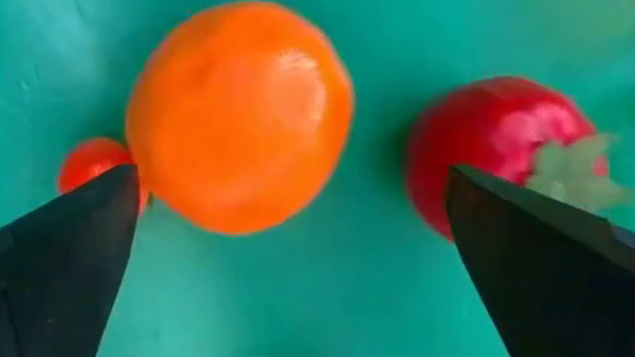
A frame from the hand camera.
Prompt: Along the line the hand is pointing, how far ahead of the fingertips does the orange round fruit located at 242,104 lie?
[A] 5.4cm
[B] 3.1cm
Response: [B]

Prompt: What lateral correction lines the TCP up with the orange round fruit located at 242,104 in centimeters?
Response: left 1.5cm

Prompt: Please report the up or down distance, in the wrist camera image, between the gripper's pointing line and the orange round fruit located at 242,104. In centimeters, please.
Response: up 1.0cm

